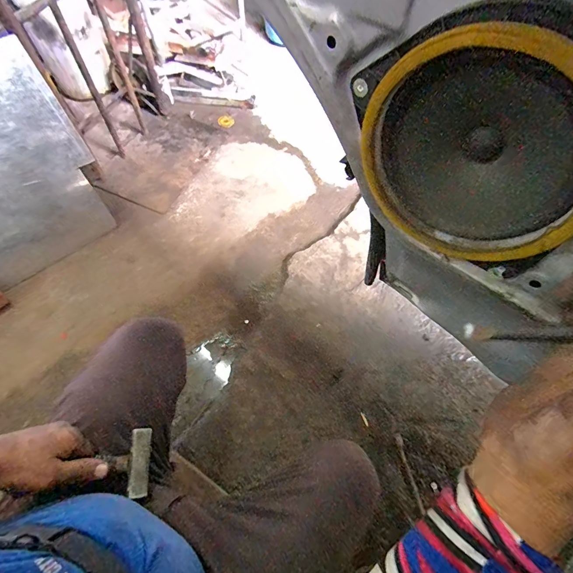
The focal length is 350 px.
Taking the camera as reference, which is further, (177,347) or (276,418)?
(276,418)

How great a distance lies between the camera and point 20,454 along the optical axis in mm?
371

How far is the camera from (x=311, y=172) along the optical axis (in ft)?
4.220

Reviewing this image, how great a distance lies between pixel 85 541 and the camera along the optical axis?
30.9 centimetres

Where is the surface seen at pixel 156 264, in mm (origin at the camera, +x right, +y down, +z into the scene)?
(-420, -71, 1120)

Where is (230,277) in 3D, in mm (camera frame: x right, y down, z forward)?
(-176, -27, 1084)

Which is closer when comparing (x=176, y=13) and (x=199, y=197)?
(x=199, y=197)

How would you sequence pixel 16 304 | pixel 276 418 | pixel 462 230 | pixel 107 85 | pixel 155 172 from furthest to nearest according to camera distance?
pixel 107 85, pixel 155 172, pixel 16 304, pixel 276 418, pixel 462 230

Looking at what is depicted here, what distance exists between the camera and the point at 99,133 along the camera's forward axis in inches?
54.87

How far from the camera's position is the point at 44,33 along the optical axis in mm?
1235

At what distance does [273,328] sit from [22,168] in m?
0.791

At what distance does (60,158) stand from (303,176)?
75.8cm

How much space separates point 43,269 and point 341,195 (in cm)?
99.3

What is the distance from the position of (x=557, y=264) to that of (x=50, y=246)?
1269 mm

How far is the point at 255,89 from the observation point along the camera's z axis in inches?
58.34

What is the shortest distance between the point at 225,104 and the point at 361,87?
4.413 feet

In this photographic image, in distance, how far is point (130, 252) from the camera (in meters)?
1.128

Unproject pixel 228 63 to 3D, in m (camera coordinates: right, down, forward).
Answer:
(-0.262, -1.003, 1.556)

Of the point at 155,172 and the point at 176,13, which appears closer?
the point at 155,172

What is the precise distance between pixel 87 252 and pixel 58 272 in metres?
0.102

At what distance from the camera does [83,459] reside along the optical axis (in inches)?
16.14

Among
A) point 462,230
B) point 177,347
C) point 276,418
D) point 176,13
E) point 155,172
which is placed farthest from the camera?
point 176,13

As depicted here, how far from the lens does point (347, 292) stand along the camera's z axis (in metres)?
1.017
